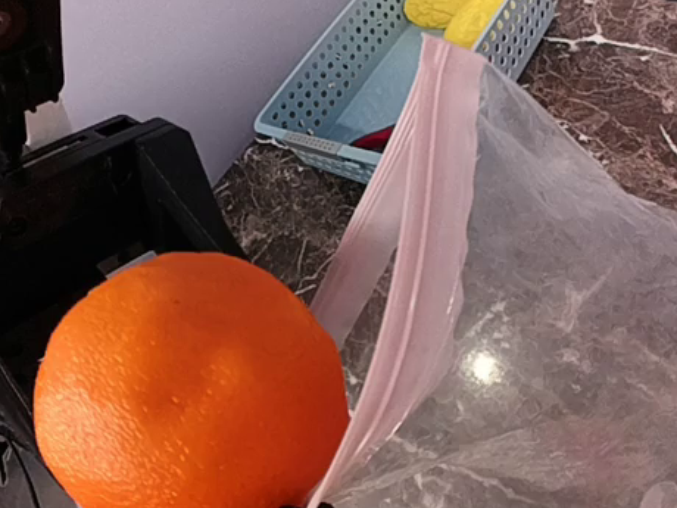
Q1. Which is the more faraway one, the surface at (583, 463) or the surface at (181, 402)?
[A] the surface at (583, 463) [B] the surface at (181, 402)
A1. A

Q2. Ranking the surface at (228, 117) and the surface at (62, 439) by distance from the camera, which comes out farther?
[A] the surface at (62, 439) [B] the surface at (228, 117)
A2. B

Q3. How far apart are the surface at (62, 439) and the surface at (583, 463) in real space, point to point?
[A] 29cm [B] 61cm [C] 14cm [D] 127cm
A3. A

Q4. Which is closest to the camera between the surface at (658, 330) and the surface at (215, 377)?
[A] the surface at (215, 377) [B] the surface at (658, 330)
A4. A

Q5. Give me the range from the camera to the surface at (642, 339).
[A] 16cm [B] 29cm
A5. B

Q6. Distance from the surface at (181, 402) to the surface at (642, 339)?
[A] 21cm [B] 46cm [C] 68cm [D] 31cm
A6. D

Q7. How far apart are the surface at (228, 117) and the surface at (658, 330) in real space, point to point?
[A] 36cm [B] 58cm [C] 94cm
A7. B

